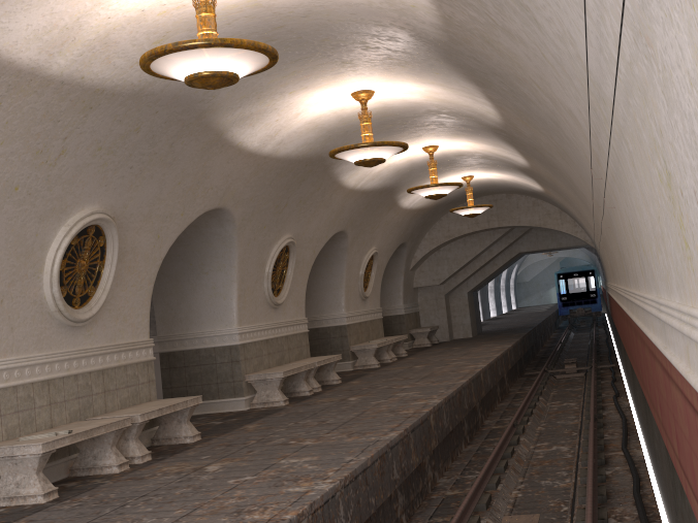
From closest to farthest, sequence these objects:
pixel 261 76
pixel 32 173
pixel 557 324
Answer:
pixel 32 173, pixel 261 76, pixel 557 324

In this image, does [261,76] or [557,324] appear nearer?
[261,76]

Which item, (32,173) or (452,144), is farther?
(452,144)

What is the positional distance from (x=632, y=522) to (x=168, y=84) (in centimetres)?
619

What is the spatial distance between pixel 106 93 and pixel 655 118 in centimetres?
677

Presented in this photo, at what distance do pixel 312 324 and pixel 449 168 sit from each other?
445 cm

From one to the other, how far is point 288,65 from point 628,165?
6318 mm

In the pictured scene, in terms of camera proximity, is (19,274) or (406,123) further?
(406,123)

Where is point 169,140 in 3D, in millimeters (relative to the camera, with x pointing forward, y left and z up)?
(10044, 1932, 1311)

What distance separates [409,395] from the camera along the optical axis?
514 inches

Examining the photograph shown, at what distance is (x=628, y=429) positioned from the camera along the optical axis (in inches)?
552

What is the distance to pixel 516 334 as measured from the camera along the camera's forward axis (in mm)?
26376

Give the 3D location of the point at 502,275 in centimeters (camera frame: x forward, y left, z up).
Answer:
(5358, -905, -86)

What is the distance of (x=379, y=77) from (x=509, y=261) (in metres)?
18.2

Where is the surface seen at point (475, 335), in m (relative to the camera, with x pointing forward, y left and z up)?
(28.63, -3.97, -2.33)

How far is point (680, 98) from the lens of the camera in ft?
6.24

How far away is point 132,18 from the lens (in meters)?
7.51

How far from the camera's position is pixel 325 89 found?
11029mm

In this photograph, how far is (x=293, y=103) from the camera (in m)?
11.2

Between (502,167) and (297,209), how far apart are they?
18.2 feet

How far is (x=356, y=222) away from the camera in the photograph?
61.4 feet

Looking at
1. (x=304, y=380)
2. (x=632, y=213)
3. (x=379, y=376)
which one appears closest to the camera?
(x=632, y=213)

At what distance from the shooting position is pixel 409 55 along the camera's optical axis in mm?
9373
